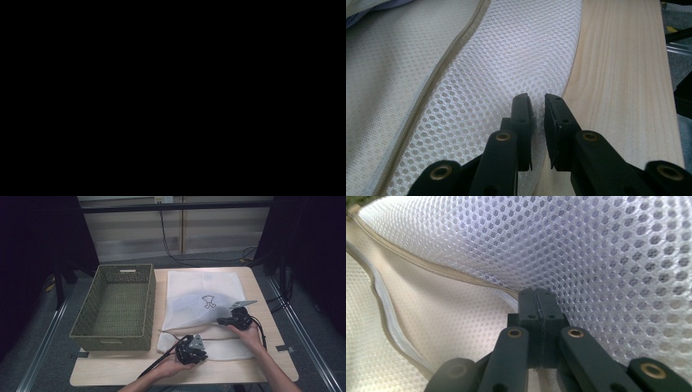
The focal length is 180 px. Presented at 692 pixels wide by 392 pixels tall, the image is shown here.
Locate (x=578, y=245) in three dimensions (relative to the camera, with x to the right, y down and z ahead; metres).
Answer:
(0.027, -0.022, 0.083)

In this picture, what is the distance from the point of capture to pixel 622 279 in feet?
0.242

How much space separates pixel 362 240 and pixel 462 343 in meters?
0.170

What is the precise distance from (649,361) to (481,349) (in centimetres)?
8.6

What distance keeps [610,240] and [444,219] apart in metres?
0.115

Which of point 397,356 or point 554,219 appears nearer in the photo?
point 554,219

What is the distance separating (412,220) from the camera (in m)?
0.150

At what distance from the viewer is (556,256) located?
93mm

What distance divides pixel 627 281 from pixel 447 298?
0.431 feet

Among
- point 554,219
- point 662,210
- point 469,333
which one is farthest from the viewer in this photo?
point 469,333

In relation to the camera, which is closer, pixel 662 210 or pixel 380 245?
pixel 662 210

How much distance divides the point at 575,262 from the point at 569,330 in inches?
1.31

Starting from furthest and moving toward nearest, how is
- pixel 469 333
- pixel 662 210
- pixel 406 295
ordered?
pixel 406 295, pixel 469 333, pixel 662 210

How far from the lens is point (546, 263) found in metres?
0.096

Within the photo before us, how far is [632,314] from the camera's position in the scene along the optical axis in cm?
7.4

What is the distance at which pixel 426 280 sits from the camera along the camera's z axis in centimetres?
16.4

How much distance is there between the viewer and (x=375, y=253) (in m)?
0.187

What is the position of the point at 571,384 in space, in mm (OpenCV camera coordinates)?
(19, 32, 66)

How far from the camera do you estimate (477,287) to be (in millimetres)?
150

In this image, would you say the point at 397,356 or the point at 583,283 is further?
the point at 397,356

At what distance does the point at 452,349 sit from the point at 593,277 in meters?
0.104

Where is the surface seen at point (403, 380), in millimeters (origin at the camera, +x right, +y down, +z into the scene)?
(-78, 59, 122)

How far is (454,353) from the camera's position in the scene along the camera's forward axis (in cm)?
11.8
